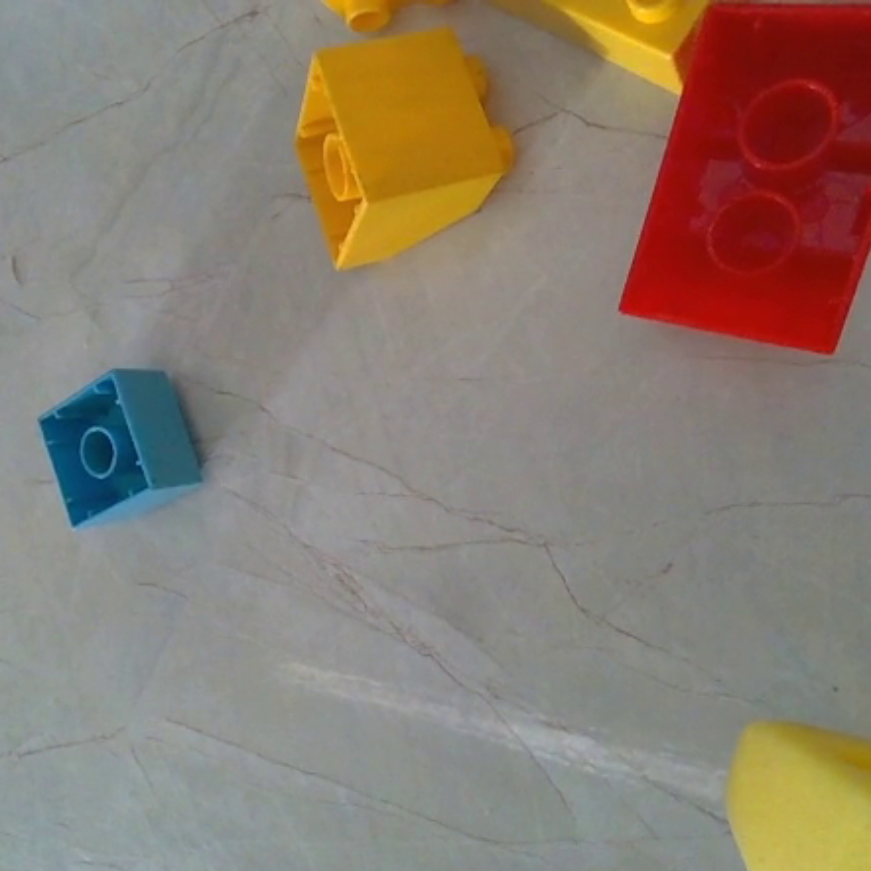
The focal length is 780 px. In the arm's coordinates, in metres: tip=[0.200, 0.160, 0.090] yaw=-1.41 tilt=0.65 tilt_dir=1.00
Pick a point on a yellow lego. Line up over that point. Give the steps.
Yellow lego: pixel (401, 152)
Spot straight below the gripper: (529, 623)
Gap right in the picture ≈ -0.015 m
Gap up in the picture ≈ 0.093 m
Picture right, in the arm's axes = (cos(yaw), sin(yaw)) = (cos(-1.41), sin(-1.41)) = (0.160, -0.987)
Picture up, in the arm's axes = (-sin(yaw), cos(yaw)) = (0.987, 0.160)
Move = gap right * picture right + gap up * picture up = -0.015 * (0.160, -0.987) + 0.093 * (0.987, 0.160) = (0.089, 0.030) m
Goal = tip + move = (0.200, 0.160) + (0.089, 0.030) = (0.289, 0.190) m
Distance to move = sqrt(0.089^2 + 0.030^2) = 0.094 m
Lined up before the move (within 0.02 m)? 0.094 >= 0.02, so no
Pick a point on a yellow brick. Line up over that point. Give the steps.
Yellow brick: pixel (637, 34)
Spot straight below the gripper: (529, 623)
Gap right in the picture ≈ 0.025 m
Gap up in the picture ≈ 0.106 m
Picture right, in the arm's axes = (cos(yaw), sin(yaw)) = (cos(-1.41), sin(-1.41)) = (0.160, -0.987)
Picture up, in the arm's axes = (-sin(yaw), cos(yaw)) = (0.987, 0.160)
Move = gap right * picture right + gap up * picture up = 0.025 * (0.160, -0.987) + 0.106 * (0.987, 0.160) = (0.109, -0.008) m
Goal = tip + move = (0.200, 0.160) + (0.109, -0.008) = (0.309, 0.152) m
Distance to move = sqrt(0.109^2 + (-0.008)^2) = 0.109 m
Lined up before the move (within 0.02 m)? 0.109 >= 0.02, so no
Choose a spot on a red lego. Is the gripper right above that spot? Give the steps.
Red lego: pixel (803, 97)
Spot straight below the gripper: (529, 623)
Gap right in the picture ≈ 0.048 m
Gap up in the picture ≈ 0.089 m
Picture right, in the arm's axes = (cos(yaw), sin(yaw)) = (cos(-1.41), sin(-1.41)) = (0.160, -0.987)
Picture up, in the arm's axes = (-sin(yaw), cos(yaw)) = (0.987, 0.160)
Move = gap right * picture right + gap up * picture up = 0.048 * (0.160, -0.987) + 0.089 * (0.987, 0.160) = (0.096, -0.033) m
Goal = tip + move = (0.200, 0.160) + (0.096, -0.033) = (0.296, 0.127) m
Distance to move = sqrt(0.096^2 + (-0.033)^2) = 0.102 m
Lined up (within 0.02 m)? 0.102 >= 0.02, so no
